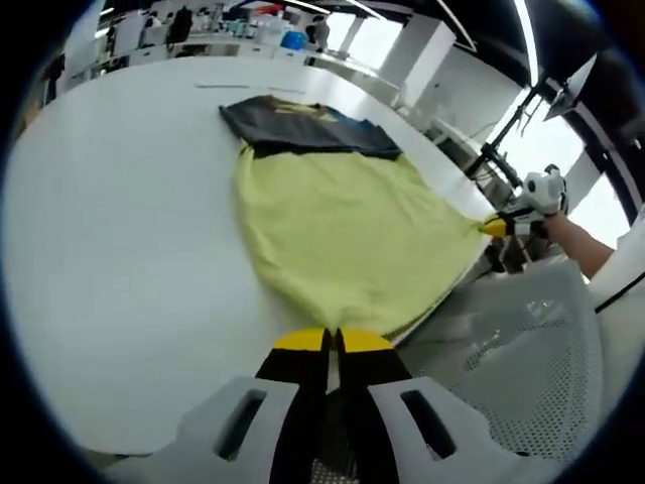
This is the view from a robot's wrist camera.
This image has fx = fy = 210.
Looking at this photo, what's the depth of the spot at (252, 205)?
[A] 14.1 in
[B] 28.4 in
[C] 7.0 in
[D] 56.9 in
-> C
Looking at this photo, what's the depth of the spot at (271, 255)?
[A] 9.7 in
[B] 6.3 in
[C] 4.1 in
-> B
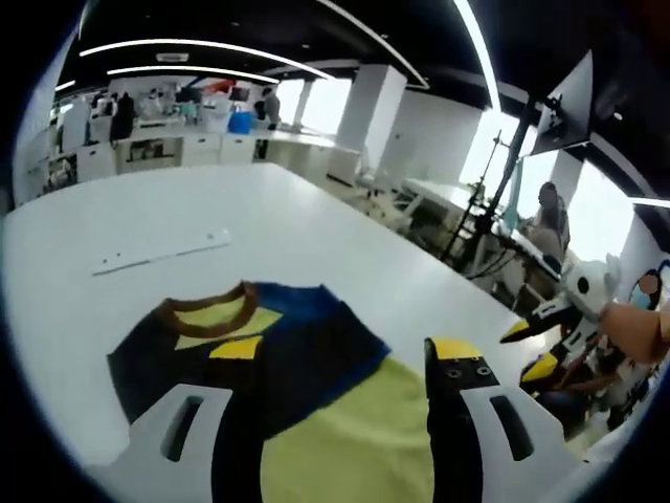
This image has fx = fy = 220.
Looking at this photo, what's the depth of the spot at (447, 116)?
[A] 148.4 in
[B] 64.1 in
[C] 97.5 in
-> A
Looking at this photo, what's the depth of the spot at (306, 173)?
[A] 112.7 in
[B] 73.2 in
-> A
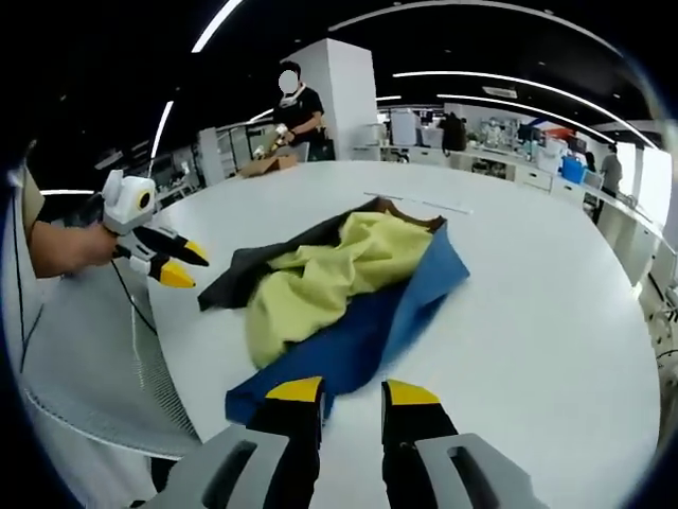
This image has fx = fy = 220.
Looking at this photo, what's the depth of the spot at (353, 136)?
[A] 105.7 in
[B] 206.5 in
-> A
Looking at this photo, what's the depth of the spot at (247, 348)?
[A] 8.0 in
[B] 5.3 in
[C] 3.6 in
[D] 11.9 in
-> A
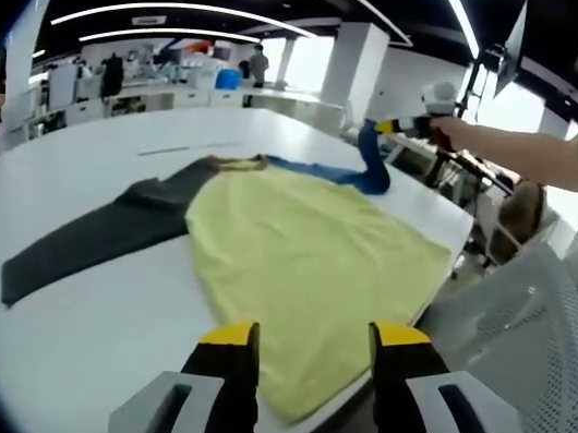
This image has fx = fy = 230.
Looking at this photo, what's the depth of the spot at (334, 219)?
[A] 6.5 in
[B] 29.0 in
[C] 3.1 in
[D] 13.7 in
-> D
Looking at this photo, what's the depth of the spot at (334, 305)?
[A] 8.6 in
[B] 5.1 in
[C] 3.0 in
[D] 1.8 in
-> A
